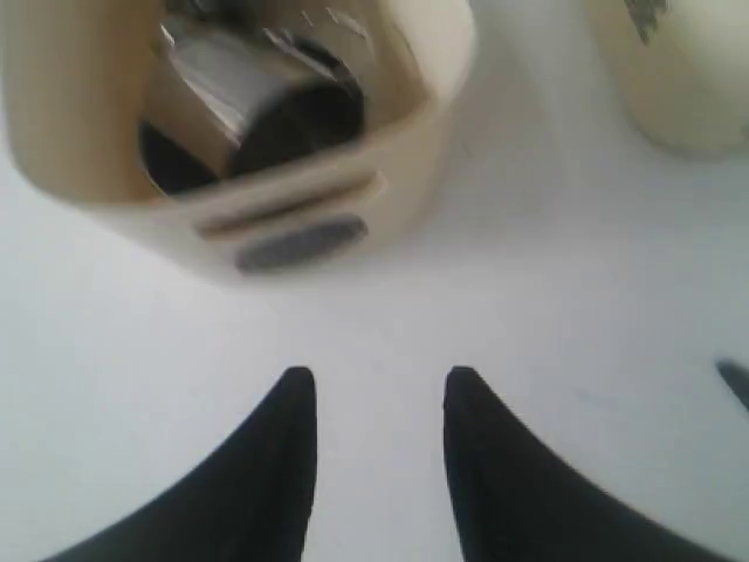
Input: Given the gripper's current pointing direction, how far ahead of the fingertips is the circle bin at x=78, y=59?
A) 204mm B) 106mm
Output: A
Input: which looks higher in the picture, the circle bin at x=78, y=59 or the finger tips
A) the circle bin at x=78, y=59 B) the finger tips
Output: A
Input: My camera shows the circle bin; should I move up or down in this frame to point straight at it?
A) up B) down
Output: A
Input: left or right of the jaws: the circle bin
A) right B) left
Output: B
